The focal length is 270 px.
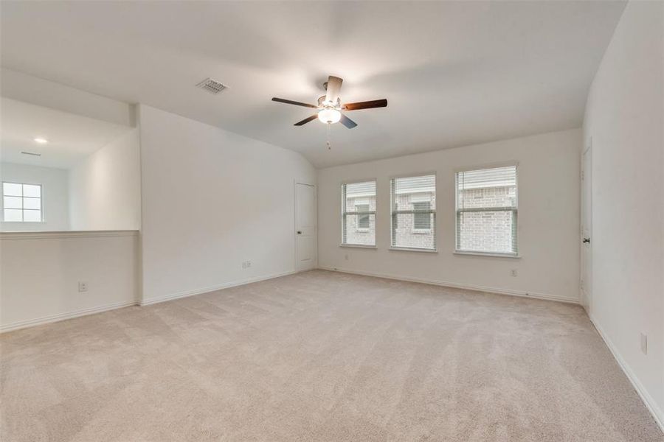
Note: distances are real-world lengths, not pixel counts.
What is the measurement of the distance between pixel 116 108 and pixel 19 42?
3.96 feet

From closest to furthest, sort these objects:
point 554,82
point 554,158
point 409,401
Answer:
point 409,401 → point 554,82 → point 554,158

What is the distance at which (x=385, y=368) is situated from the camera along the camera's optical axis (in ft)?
6.93

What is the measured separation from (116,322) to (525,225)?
5682mm

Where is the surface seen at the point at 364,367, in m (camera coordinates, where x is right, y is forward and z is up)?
(0.25, 2.12, -1.16)

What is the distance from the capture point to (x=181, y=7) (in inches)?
81.1

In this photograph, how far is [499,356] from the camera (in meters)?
2.31

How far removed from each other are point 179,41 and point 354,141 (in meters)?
3.18

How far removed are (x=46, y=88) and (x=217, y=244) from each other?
2.78m

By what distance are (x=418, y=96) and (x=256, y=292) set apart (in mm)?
3700

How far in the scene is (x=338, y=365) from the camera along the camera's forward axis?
7.09ft

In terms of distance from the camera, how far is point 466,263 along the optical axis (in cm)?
464

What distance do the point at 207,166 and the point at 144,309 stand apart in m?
2.30

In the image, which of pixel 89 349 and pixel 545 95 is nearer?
pixel 89 349

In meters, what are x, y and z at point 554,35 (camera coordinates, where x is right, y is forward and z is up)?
(1.88, 2.29, 1.57)

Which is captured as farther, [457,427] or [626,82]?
[626,82]

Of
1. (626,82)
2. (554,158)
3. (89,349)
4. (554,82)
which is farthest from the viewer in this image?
(554,158)

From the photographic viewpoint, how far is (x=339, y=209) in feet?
20.7

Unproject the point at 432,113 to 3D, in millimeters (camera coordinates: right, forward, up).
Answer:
(1426, 3824, 1530)

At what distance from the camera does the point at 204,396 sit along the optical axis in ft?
5.81

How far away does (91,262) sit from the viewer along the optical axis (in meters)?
3.48

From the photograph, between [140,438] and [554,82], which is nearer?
[140,438]

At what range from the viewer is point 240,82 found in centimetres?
310
